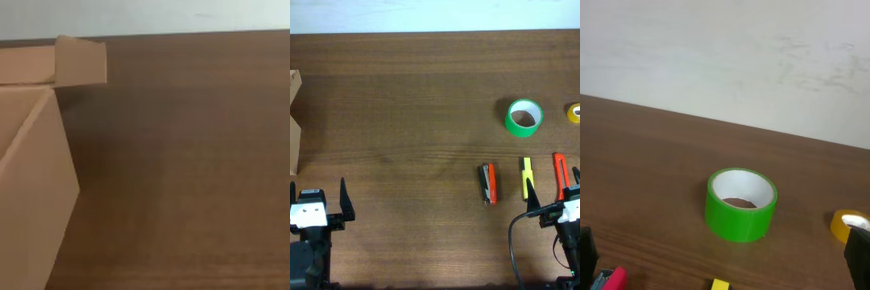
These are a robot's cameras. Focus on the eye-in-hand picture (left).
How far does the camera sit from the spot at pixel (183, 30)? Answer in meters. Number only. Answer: 0.616
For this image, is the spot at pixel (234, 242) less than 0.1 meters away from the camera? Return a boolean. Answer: false
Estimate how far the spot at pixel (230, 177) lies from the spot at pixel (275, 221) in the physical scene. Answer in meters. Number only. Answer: 0.058
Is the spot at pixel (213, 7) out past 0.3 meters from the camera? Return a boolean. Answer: true
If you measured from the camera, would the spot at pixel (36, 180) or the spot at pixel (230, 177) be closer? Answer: spot at pixel (36, 180)
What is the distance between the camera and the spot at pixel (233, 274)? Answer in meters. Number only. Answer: 0.295
